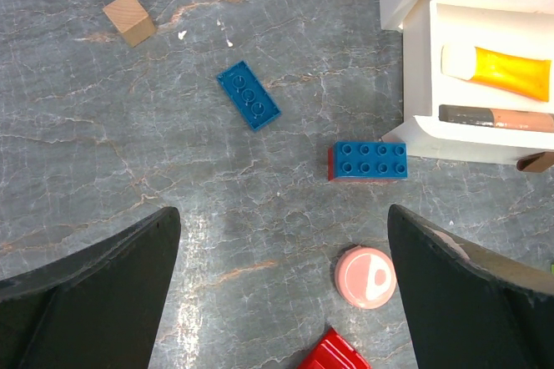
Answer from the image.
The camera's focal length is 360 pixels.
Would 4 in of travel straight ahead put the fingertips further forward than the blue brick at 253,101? No.
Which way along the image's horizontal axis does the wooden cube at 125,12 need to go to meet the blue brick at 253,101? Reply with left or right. Right.
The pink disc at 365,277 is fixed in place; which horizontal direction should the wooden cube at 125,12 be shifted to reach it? Right.
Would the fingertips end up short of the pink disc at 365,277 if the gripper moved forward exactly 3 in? No.
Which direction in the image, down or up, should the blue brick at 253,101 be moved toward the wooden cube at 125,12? Up.
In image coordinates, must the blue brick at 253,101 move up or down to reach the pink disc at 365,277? Down.
